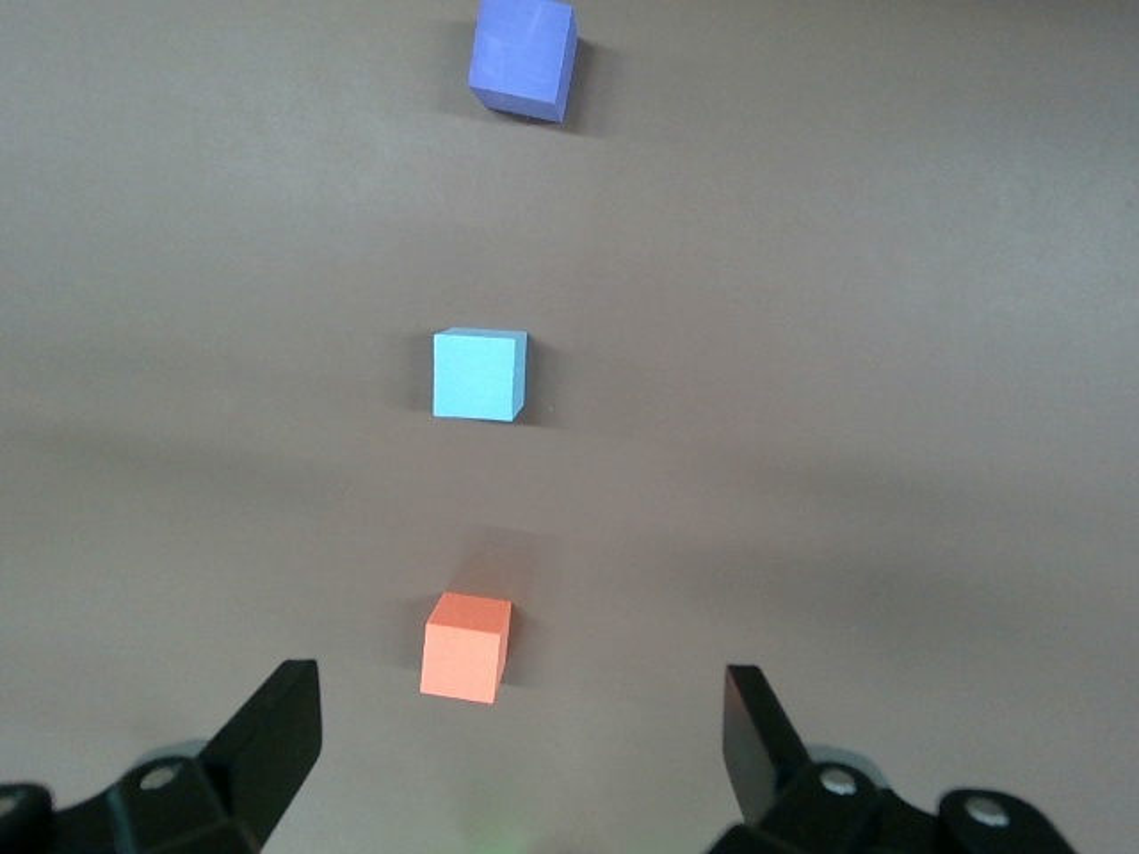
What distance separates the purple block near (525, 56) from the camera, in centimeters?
Around 45 cm.
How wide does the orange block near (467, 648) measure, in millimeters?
Around 66 mm.
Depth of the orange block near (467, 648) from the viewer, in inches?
Around 22 in.
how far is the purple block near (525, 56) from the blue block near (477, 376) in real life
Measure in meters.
Around 0.21 m.
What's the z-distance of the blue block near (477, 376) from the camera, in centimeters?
Around 49 cm.
